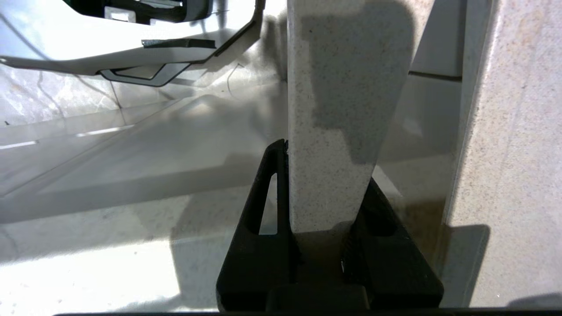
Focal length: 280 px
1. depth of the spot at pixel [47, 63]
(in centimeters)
approx. 62.3cm
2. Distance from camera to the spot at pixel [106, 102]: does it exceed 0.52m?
yes
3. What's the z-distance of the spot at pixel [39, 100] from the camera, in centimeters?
approx. 81.7cm
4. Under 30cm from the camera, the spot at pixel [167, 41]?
no
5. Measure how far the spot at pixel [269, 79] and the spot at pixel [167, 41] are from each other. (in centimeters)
approx. 35.0cm
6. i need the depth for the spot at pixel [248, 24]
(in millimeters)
approx. 616mm
